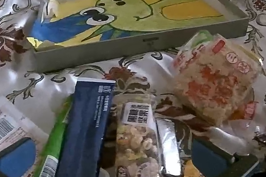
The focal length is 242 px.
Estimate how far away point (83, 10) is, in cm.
49.2
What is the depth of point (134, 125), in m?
0.218
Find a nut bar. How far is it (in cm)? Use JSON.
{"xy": [136, 149], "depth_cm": 19.8}
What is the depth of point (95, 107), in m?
0.249
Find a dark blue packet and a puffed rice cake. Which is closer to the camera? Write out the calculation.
Dark blue packet: pixel (84, 129), depth ≈ 22.6 cm
Puffed rice cake: pixel (213, 82), depth ≈ 25.8 cm
Comparison: 22.6 < 25.8
Answer: dark blue packet
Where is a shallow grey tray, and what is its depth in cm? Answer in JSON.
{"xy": [142, 50], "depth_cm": 34.4}
